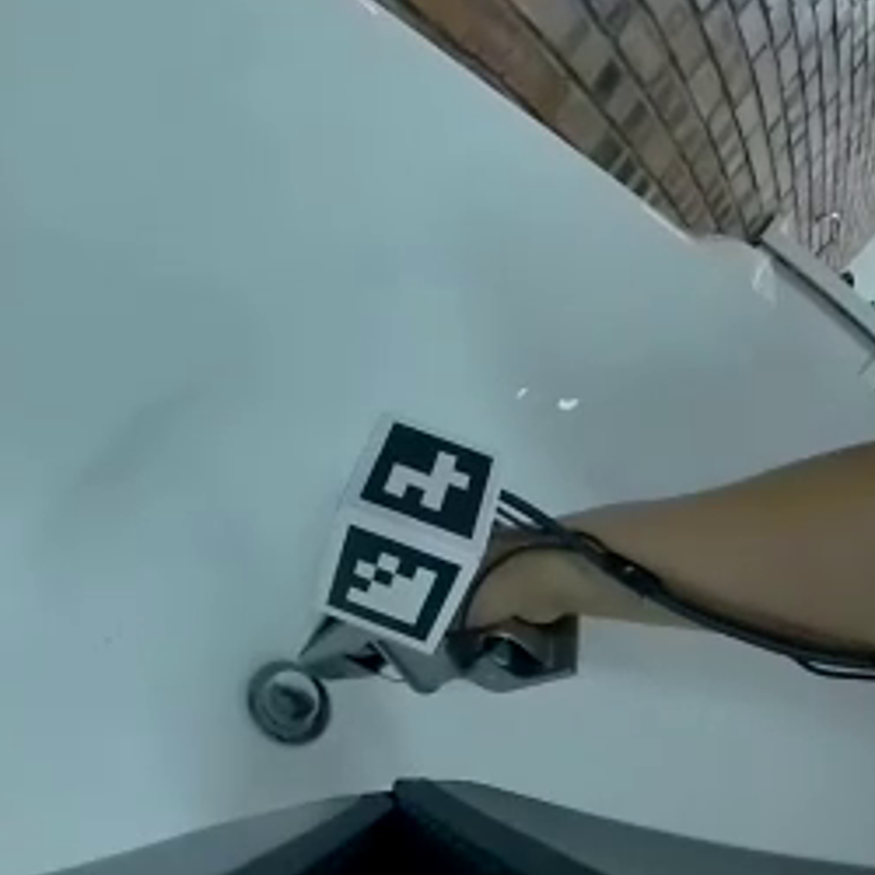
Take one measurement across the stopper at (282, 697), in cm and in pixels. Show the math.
Real size ≈ 6.4 cm
Endpoints: (258, 672), (319, 734)
Size in the image = √((319 − 258)² + (734 − 672)²) = 87 px
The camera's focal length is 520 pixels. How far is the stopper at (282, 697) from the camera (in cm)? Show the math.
Distance from the camera = focal length × real size / size in the image = 520 × 6.4 / 87 = 38.3 cm
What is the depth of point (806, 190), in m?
0.990
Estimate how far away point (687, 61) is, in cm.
48.6
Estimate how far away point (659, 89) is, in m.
0.509
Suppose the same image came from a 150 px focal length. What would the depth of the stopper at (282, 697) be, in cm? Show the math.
Distance from the camera = focal length × real size / size in the image = 150 × 6.4 / 87 = 11.0 cm
